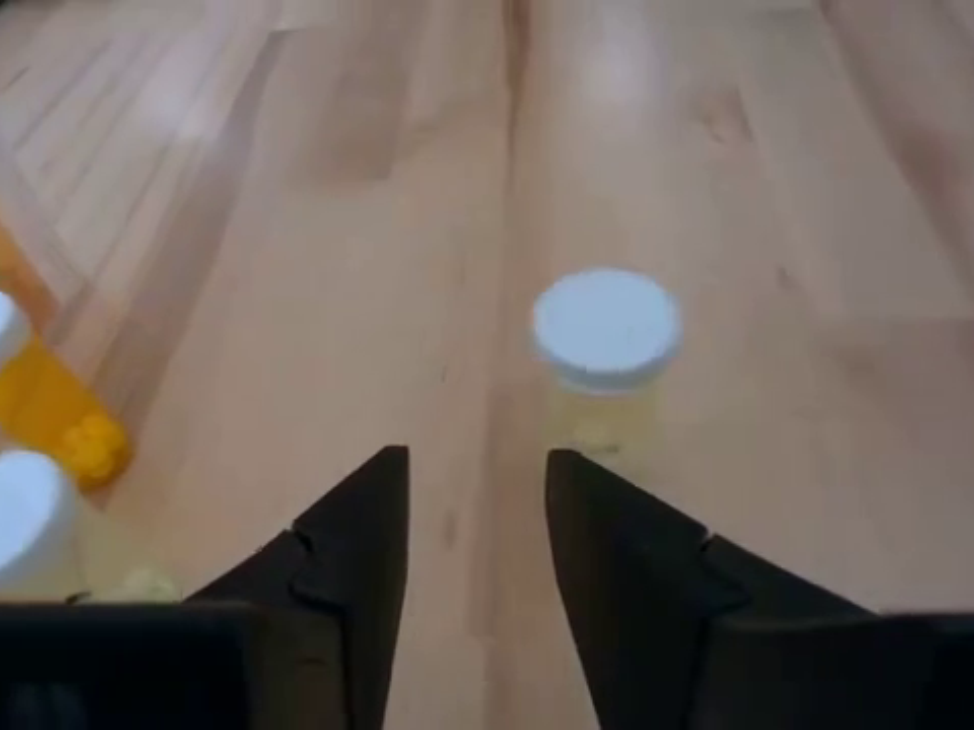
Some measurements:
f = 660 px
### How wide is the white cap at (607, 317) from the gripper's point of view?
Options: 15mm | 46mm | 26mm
26mm

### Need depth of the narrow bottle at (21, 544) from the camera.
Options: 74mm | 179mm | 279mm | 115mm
115mm

